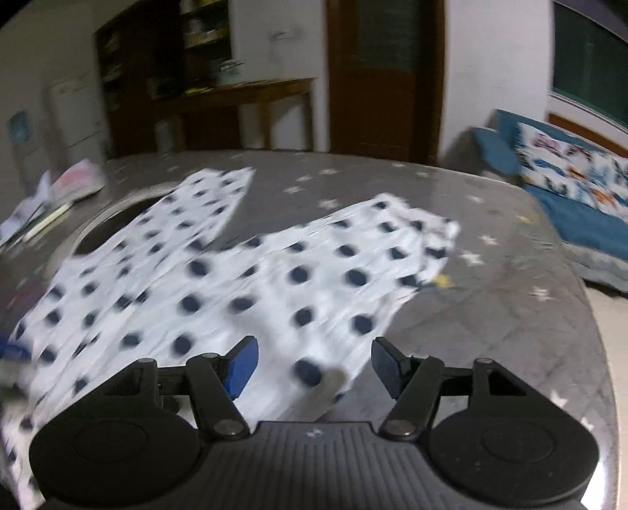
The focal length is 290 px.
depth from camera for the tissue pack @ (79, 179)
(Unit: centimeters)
46.7 centimeters from the camera.
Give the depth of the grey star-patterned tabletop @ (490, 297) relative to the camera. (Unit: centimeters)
Somewhere near 24.1 centimeters.
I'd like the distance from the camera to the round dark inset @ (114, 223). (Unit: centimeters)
Depth: 40.7 centimeters.
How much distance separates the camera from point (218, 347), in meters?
0.212 meters.
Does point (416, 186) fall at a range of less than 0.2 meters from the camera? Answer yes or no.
No.
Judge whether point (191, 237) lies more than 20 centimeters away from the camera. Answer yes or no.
Yes.
